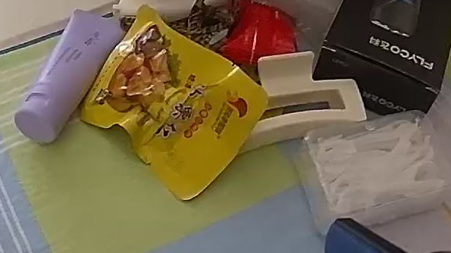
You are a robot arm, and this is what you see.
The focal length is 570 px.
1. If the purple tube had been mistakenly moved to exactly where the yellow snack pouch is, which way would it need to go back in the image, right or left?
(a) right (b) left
b
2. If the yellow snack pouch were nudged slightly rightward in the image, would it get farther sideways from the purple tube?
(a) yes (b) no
a
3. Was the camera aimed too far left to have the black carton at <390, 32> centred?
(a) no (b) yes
b
